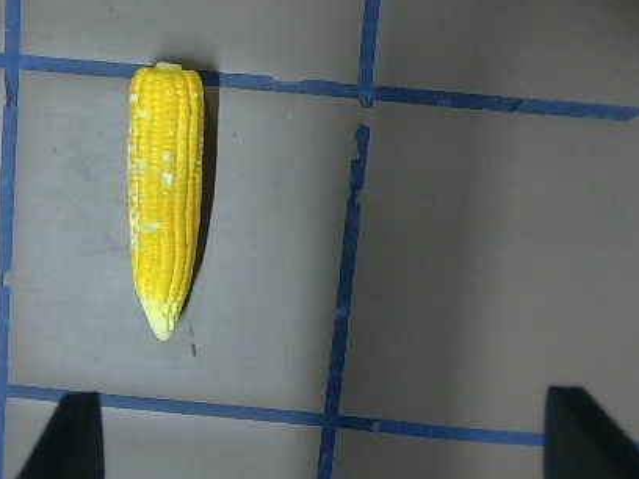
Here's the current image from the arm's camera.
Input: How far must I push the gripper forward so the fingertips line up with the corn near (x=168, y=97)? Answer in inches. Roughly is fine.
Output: 12 inches ahead.
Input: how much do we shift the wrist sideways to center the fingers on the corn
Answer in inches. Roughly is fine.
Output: Approximately 3 inches left.
